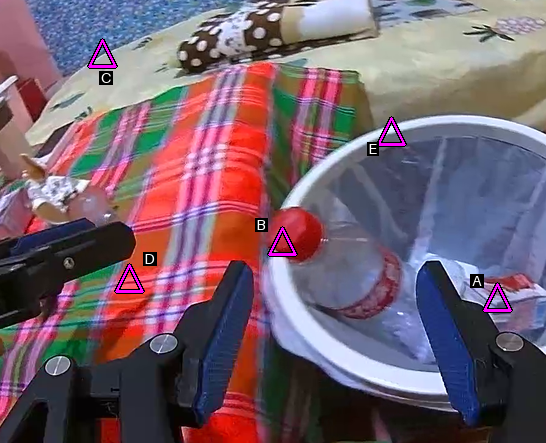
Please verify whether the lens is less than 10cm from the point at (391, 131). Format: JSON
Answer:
{"answer": false}
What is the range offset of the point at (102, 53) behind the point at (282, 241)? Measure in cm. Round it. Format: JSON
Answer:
{"answer_cm": 124}
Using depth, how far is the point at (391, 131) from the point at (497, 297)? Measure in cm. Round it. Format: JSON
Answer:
{"answer_cm": 17}
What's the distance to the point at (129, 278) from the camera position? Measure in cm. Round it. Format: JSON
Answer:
{"answer_cm": 28}
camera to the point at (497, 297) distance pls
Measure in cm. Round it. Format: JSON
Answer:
{"answer_cm": 26}
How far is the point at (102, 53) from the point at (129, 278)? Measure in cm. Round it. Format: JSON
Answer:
{"answer_cm": 156}
